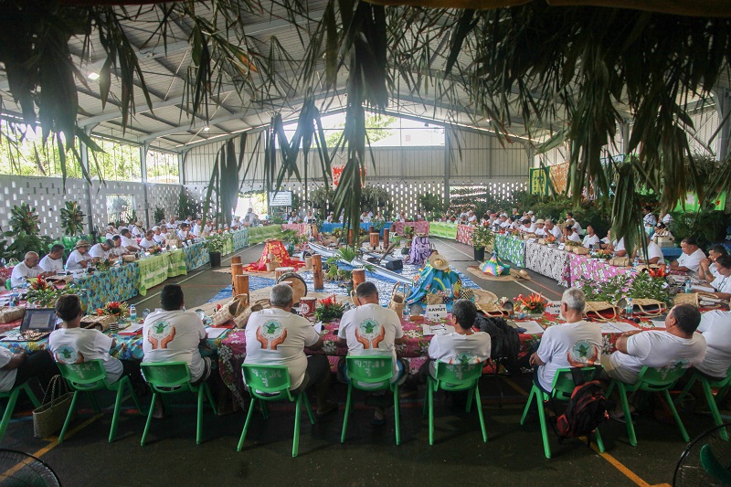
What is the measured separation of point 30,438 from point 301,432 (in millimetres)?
2099

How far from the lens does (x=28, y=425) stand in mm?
3744

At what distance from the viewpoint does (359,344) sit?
3.37 m

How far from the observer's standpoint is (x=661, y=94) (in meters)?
1.69

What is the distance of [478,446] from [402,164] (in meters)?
23.0

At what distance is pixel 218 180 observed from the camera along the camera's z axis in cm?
142

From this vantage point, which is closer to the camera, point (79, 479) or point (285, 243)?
point (79, 479)

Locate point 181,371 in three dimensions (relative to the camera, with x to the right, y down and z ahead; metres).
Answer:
(-1.36, 0.94, 3.35)

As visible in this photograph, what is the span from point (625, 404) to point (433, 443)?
143cm

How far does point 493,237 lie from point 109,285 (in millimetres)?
10016

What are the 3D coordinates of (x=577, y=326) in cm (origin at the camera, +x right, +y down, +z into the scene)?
(148, 58, 318)

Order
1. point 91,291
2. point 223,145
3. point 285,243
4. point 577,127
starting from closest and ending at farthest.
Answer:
point 223,145 → point 577,127 → point 91,291 → point 285,243

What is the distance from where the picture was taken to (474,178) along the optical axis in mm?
25578

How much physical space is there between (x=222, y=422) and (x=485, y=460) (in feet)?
6.90

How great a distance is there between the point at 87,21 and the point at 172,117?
17902mm

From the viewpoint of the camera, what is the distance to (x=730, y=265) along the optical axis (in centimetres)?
497

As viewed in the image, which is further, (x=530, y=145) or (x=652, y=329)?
(x=652, y=329)

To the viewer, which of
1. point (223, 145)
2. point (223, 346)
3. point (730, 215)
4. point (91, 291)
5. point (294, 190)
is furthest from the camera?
point (294, 190)

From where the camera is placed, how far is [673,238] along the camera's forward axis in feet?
33.9

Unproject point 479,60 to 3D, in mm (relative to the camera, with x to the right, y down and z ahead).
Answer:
(519, -834, 2070)

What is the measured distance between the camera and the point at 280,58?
171 centimetres

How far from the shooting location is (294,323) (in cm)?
329

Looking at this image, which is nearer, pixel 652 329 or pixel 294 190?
pixel 652 329
